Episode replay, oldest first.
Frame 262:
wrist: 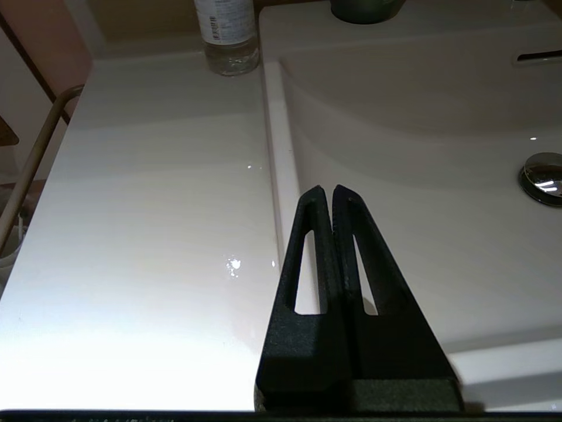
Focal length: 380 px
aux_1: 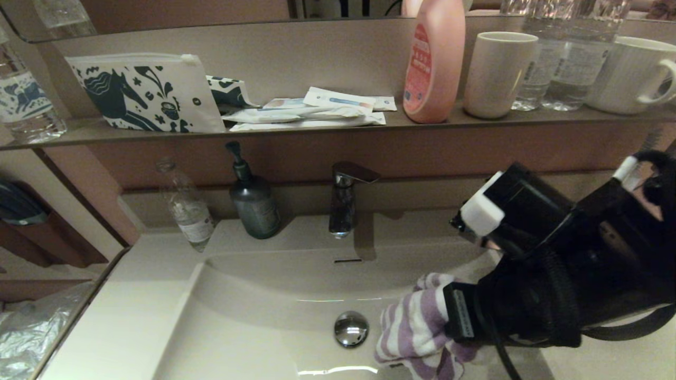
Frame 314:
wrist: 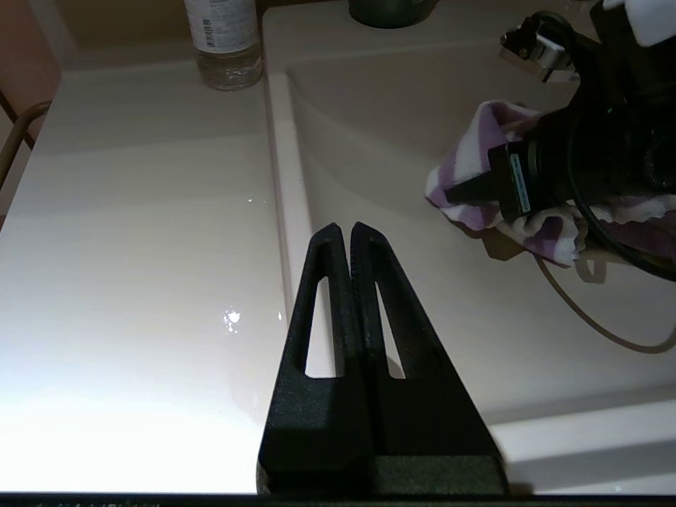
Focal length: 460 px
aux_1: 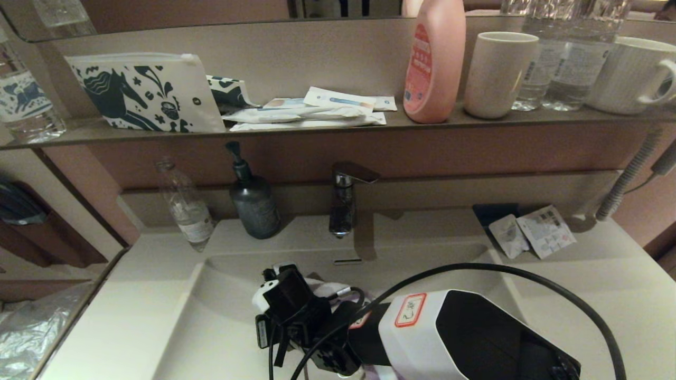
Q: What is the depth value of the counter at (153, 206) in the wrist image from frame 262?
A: 34.8 centimeters
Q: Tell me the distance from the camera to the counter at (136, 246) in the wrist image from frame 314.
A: 33.3 centimeters
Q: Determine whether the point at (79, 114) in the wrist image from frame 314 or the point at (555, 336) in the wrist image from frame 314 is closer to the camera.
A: the point at (555, 336) in the wrist image from frame 314
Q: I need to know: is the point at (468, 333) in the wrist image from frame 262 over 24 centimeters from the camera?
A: yes
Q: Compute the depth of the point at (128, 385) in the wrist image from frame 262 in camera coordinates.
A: 25.2 centimeters
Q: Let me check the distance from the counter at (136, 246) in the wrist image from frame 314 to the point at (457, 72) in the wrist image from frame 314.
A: 31.9 centimeters
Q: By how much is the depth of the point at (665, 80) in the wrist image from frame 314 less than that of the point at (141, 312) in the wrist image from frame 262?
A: 6.2 centimeters
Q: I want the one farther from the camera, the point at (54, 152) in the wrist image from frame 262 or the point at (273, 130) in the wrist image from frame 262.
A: the point at (54, 152) in the wrist image from frame 262
